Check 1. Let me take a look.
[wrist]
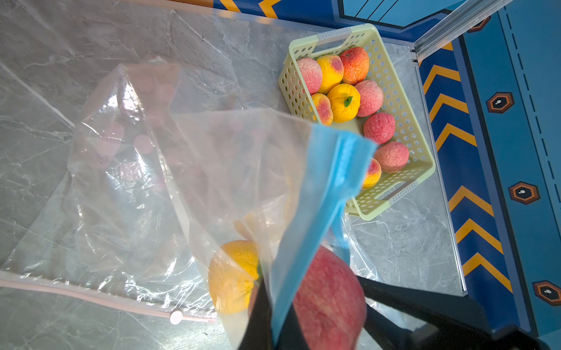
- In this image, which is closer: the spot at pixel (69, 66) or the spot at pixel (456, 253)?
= spot at pixel (69, 66)
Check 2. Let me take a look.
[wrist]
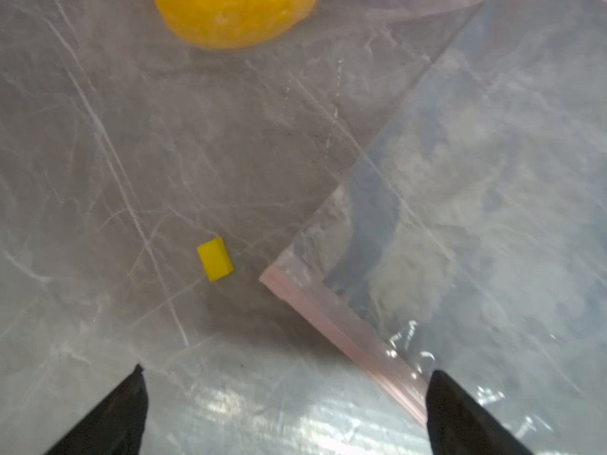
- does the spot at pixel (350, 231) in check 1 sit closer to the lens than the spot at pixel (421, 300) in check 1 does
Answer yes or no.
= no
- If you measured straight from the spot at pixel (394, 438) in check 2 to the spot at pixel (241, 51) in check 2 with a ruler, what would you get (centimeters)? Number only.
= 15.4
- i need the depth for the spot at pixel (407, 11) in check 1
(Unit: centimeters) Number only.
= 47.6
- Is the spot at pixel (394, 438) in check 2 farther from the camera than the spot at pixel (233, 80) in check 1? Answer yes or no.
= no
